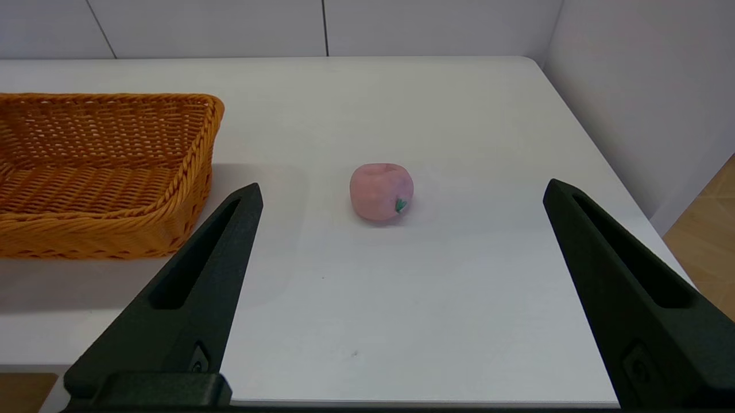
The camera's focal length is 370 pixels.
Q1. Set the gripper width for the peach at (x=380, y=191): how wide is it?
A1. ~6.4cm.

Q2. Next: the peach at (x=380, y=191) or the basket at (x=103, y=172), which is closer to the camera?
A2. The peach.

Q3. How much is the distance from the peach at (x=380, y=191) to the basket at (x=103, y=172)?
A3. ~35.1cm.

